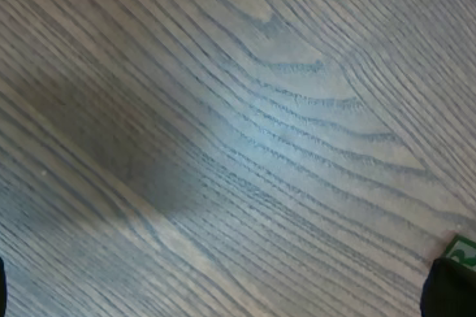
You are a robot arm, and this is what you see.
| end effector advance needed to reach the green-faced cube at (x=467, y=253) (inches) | 5 |
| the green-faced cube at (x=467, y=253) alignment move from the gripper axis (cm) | 16 to the right, 10 down |
